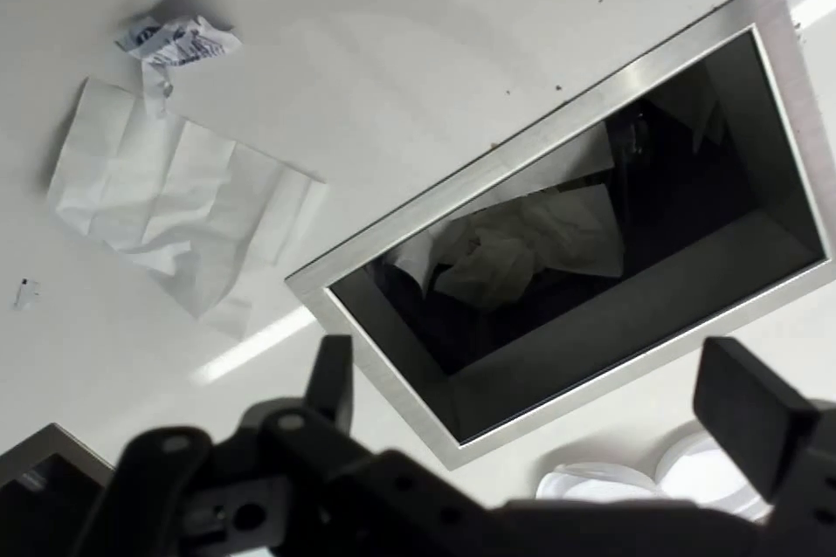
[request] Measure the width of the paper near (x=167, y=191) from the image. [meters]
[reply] 0.082 m.
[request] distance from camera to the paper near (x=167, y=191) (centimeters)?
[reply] 33.5 cm.
